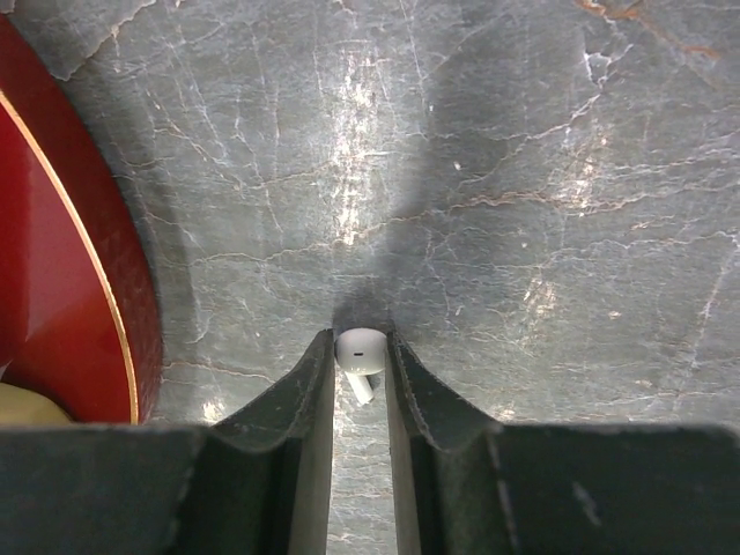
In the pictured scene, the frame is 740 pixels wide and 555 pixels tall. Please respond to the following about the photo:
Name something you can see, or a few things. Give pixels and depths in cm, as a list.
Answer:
- tiny white earbud (360,352): 14.7 cm

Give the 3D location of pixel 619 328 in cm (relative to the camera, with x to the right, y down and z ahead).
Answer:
(7.4, 1.5, 13.1)

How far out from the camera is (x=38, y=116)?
4.80 inches

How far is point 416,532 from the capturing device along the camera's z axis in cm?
6.6

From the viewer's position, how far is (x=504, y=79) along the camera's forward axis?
0.110 meters

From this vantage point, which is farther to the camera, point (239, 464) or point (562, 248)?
point (562, 248)

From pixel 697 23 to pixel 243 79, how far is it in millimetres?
109

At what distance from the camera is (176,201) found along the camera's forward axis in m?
0.147

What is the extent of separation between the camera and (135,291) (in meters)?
0.151

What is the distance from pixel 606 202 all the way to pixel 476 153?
3.6 cm

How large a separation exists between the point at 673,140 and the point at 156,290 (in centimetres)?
16.7

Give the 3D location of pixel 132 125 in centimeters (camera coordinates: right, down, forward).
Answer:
(-7.3, -4.7, 13.8)

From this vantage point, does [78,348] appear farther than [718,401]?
Yes

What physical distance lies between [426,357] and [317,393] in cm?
6.5

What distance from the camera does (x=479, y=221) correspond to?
0.416 feet

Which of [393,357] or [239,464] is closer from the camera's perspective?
[239,464]

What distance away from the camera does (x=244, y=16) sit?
0.384 ft

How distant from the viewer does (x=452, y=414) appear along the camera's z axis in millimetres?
81
